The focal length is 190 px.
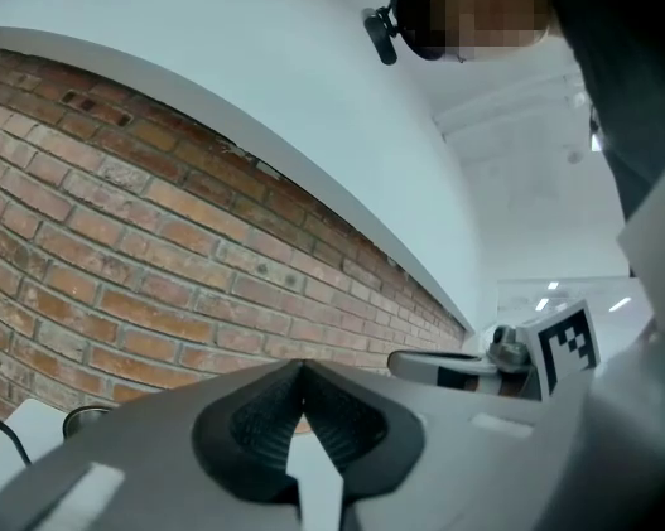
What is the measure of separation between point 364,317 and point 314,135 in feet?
1.874

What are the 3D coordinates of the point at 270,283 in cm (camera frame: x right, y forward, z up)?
(-14.5, 43.1, -4.2)

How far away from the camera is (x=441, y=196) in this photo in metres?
0.998

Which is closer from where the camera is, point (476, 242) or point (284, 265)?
point (284, 265)

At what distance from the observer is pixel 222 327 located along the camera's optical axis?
34.5 centimetres

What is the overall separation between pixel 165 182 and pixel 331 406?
0.449 metres

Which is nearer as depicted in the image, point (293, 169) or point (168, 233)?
point (168, 233)

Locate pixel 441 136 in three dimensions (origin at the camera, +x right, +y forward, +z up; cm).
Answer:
(90.8, 131.4, 103.5)

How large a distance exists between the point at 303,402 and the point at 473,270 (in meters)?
2.116

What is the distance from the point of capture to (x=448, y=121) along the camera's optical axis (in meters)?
1.215

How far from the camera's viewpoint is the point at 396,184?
61.1 cm

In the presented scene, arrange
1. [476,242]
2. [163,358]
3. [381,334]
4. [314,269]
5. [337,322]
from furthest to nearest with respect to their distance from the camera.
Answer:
[476,242]
[381,334]
[337,322]
[314,269]
[163,358]

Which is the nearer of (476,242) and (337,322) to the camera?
(337,322)

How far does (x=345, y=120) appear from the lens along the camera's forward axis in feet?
1.488

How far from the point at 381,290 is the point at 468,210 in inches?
66.43

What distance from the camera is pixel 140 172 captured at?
0.239 meters

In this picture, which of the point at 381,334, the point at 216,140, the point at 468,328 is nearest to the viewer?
the point at 216,140

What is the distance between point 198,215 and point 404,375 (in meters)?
0.430

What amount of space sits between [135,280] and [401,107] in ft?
3.979

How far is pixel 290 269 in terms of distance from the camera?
473 millimetres

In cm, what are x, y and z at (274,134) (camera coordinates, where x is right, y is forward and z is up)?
(-10.2, 30.9, 25.1)

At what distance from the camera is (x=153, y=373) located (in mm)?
235

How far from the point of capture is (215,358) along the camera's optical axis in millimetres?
326
